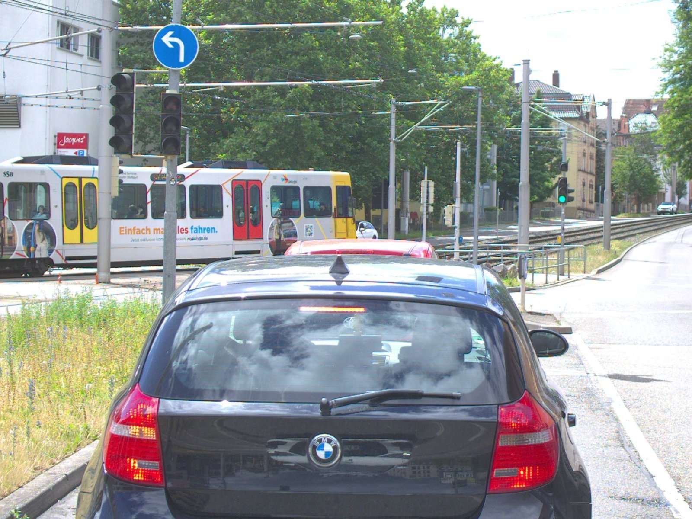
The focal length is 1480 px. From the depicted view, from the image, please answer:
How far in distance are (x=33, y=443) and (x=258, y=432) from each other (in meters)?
4.84

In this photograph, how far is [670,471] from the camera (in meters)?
9.76

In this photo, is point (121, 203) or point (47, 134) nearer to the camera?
point (121, 203)

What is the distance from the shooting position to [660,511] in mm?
8299

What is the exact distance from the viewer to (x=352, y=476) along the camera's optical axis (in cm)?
435

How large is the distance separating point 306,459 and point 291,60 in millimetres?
68644

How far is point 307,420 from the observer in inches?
172

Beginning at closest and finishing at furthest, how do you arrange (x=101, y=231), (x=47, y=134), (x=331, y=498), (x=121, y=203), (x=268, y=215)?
(x=331, y=498), (x=121, y=203), (x=101, y=231), (x=268, y=215), (x=47, y=134)

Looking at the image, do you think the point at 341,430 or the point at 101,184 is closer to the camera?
the point at 341,430

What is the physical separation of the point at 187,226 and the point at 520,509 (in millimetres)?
44542

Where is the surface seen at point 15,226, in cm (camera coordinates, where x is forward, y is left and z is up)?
(4349, 971, 96)

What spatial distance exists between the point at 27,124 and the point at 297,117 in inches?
496

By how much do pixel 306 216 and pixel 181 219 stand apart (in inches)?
257

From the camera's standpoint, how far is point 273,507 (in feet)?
14.3

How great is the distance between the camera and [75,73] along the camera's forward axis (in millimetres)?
69749

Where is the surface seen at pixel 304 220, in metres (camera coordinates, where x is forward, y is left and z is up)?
(52.81, 1.49, 1.38)

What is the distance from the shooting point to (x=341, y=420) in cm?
439

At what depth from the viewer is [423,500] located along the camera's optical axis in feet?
14.3

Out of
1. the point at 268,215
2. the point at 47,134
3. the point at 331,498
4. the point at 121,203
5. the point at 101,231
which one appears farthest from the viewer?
the point at 47,134

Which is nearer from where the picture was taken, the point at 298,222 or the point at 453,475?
the point at 453,475

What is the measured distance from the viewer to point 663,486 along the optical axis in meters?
9.10

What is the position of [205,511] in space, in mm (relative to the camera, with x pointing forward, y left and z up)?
(4386, 416, -742)

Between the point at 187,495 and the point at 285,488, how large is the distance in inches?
12.4
